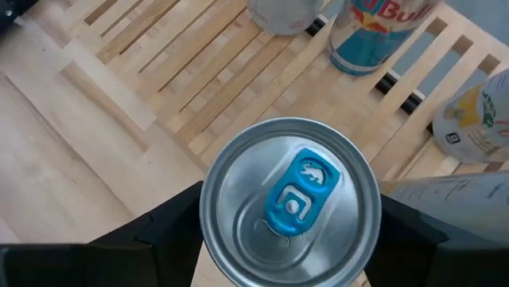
What's the lateral misalignment of the tall white can at (x=283, y=16) relative to the jaws? Measure in centimetres.

1.4 right

What is the forward (approach-axis) distance from the jaw tips to the tall white can at (x=283, y=16)? Measure in centimetres. Leave out the unit.

13.0

I need the distance between the fingertips and the silver can at (x=290, y=207). Measure in centimetres. Leave out the unit.

3.4

Seen from my wrist camera, is the tall white can at (x=283, y=16) above or below my line, and how far? Measure in centimetres.

8.0 up

